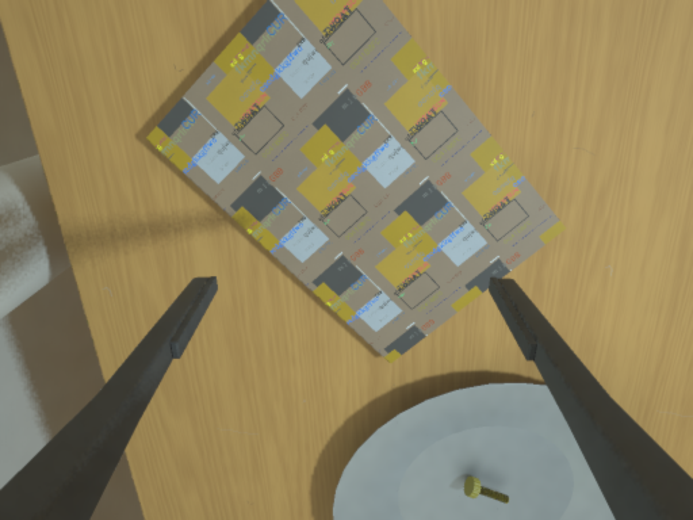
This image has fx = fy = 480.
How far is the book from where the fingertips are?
11.4 cm
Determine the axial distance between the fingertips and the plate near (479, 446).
11.6 cm
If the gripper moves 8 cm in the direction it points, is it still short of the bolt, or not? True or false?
true
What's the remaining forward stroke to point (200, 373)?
11.8 cm
